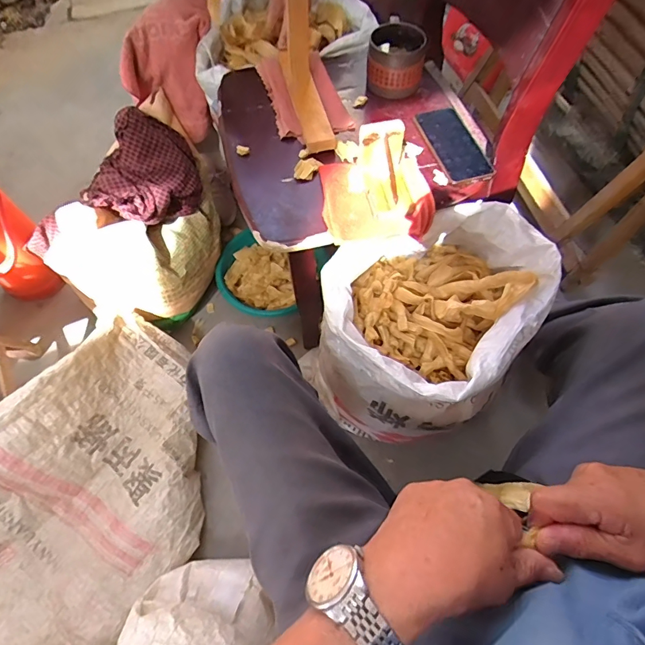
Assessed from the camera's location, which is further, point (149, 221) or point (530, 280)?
point (149, 221)

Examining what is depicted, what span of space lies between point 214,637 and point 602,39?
123.3cm

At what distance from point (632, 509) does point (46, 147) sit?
6.050 ft

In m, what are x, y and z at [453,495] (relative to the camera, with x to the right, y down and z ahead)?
(0.091, 0.120, 0.287)

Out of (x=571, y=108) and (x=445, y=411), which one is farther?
(x=571, y=108)

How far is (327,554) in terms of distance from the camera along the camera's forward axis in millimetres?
263

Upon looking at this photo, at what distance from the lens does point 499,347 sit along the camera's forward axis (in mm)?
548

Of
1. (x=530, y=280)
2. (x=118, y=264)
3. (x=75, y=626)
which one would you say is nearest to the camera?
(x=530, y=280)

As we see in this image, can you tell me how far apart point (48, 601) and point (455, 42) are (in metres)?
1.698

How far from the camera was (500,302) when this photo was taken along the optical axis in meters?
0.599

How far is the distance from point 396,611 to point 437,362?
43.3cm

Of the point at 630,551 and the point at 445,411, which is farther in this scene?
the point at 445,411

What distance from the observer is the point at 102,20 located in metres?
1.599

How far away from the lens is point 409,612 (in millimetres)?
228

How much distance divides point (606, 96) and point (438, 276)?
64.3 centimetres

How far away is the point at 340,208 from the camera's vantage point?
0.608 metres

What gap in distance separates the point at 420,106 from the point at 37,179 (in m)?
1.191

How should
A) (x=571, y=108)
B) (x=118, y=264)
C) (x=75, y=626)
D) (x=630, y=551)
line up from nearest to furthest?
(x=630, y=551) < (x=75, y=626) < (x=118, y=264) < (x=571, y=108)

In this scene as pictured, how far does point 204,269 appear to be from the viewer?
0.943m

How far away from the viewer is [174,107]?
921 millimetres

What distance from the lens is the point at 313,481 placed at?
424 mm

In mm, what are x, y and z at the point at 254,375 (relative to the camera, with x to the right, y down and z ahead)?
(-72, 56, 445)

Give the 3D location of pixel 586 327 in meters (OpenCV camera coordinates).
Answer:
(0.374, 0.006, 0.584)
